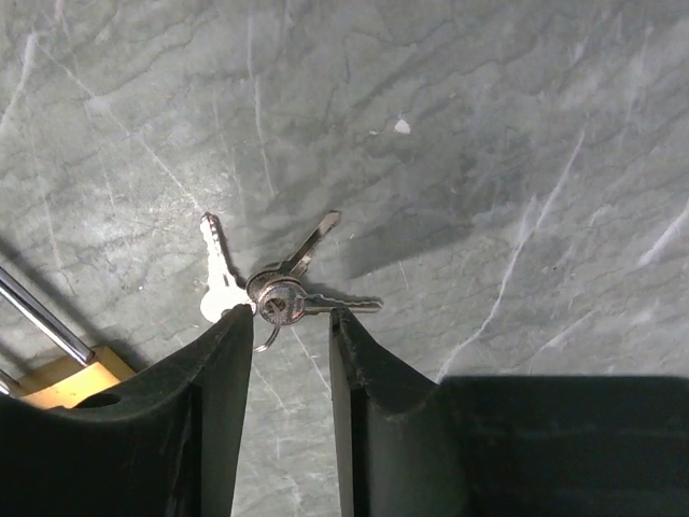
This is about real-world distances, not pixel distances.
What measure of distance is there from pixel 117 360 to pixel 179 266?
5.0 centimetres

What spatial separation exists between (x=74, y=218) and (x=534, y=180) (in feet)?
0.476

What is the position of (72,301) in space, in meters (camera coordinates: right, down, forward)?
(-0.100, 0.016, 0.163)

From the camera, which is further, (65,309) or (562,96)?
(65,309)

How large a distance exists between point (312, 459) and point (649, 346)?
15.3cm

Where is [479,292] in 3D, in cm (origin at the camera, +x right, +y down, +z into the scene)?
(4.7, 1.2, 17.0)

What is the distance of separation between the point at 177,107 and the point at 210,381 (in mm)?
80

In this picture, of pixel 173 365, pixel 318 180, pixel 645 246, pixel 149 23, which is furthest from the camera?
pixel 645 246

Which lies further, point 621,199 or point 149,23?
point 621,199

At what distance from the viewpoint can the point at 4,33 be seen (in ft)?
0.370

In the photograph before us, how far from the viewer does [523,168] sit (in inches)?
5.63

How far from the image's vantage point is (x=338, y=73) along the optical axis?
0.124 meters

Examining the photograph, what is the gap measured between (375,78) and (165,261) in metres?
0.090

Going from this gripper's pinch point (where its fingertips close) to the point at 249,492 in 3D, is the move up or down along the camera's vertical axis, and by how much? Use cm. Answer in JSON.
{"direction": "down", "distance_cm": 10.5}

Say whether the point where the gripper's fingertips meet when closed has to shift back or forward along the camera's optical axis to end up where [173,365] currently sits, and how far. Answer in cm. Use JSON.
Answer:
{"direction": "back", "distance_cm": 5.7}

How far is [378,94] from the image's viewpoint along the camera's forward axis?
128 millimetres

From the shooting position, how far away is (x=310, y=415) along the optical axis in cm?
20.6

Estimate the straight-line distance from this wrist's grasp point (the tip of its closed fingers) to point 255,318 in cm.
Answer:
2.8

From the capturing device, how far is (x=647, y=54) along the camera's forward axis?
0.415ft

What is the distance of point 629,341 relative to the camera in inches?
7.40

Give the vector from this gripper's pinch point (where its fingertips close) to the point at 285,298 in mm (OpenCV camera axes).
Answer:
(-4, -4, 13)

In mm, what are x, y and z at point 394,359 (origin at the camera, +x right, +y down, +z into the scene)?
(10, 21, 98)

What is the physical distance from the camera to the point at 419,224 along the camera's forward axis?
153 mm

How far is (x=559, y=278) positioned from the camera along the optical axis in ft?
0.552

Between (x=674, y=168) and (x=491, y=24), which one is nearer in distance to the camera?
(x=491, y=24)

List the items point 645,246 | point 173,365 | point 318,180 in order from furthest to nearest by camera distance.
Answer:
point 645,246
point 318,180
point 173,365

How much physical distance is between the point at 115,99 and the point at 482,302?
0.137 meters
